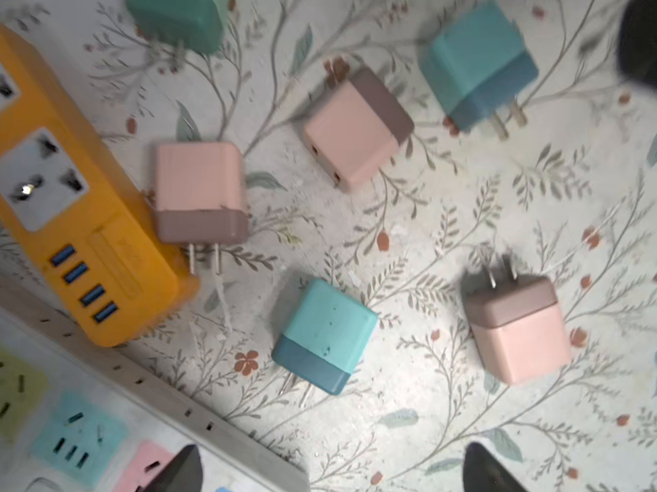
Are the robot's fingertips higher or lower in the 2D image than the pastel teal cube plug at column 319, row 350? lower
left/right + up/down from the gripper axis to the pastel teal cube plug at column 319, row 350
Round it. left: 0.01m and down: 0.02m
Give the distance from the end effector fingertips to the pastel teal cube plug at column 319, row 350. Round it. 0.08m
